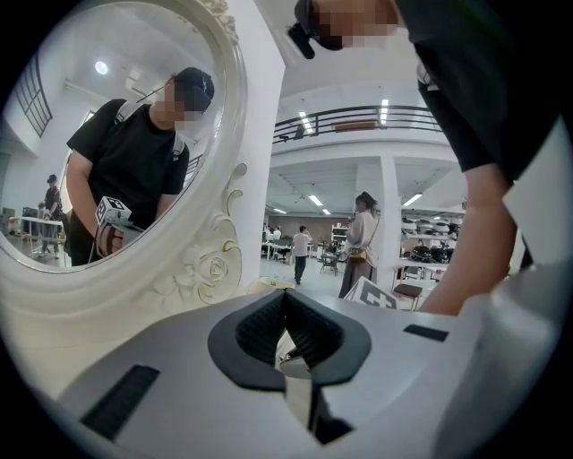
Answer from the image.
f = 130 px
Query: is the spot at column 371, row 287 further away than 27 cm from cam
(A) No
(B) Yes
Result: (A)
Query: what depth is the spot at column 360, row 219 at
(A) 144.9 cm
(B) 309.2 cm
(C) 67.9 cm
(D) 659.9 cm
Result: (A)
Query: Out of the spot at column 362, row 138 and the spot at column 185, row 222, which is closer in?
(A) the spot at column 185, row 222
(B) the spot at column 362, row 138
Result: (A)
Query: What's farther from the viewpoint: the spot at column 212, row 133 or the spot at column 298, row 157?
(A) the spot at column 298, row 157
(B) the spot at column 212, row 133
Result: (A)
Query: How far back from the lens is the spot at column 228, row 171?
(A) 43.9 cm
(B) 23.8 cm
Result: (B)
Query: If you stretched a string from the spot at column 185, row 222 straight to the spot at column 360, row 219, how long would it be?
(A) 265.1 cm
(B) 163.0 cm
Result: (B)
